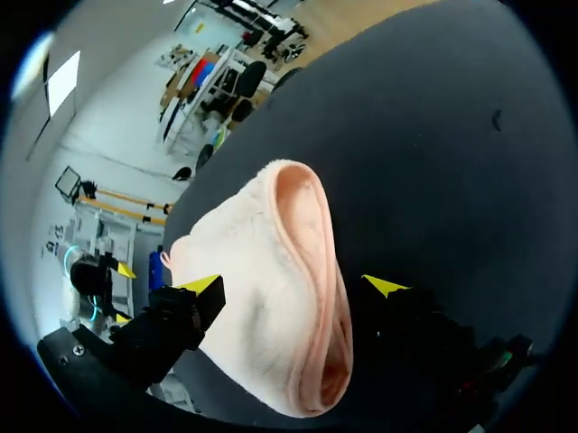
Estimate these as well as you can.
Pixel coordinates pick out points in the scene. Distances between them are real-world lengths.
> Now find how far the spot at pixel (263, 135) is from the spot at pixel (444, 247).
24.3 centimeters
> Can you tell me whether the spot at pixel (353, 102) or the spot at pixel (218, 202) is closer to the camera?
the spot at pixel (353, 102)
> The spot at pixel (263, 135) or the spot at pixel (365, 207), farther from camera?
the spot at pixel (263, 135)
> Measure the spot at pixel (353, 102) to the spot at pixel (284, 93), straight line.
13.2 centimeters
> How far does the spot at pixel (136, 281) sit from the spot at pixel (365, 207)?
231.6 centimeters
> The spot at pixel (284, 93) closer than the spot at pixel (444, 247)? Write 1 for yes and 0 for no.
0
